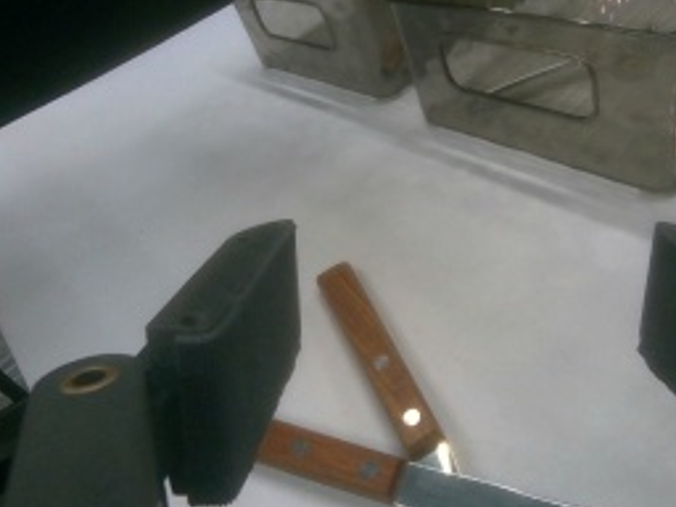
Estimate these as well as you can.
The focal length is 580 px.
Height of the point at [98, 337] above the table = 0 cm
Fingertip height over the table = 10 cm
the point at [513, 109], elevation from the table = 3 cm
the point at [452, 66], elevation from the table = 4 cm
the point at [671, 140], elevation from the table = 3 cm
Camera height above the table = 18 cm
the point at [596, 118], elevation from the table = 4 cm
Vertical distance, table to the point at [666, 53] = 7 cm
